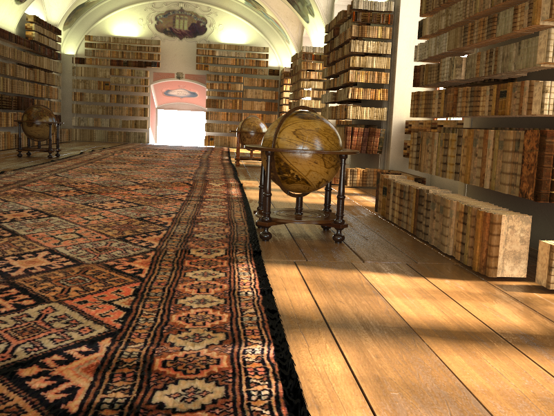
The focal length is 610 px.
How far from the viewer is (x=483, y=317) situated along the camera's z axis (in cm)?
410

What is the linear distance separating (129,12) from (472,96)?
1009 inches

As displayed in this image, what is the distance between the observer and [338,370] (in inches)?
123

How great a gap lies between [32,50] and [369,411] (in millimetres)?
23649

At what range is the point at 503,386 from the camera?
9.86 feet

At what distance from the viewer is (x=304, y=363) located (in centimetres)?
320

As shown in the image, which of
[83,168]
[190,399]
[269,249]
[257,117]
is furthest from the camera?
[257,117]

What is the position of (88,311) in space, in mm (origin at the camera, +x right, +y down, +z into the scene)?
(-1160, 635, 3816)

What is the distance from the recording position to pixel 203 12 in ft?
95.9

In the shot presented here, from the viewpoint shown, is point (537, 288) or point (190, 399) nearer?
point (190, 399)

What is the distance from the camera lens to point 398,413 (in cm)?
267

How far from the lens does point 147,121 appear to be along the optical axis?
94.8 feet

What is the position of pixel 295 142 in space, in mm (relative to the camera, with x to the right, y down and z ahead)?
(198, -677, 6336)

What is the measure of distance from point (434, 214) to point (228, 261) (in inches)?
94.1

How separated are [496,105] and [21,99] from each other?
19.8 m

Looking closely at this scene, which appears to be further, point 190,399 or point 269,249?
point 269,249

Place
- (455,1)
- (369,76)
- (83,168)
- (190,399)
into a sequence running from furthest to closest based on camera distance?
1. (83,168)
2. (369,76)
3. (455,1)
4. (190,399)

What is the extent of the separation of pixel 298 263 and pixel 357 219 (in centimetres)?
295

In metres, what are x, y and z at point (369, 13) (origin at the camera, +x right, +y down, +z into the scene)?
(1.88, -3.97, 12.40)

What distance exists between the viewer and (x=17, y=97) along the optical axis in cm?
2154

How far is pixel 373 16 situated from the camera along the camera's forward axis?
40.7ft

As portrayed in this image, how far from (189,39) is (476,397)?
2844 centimetres
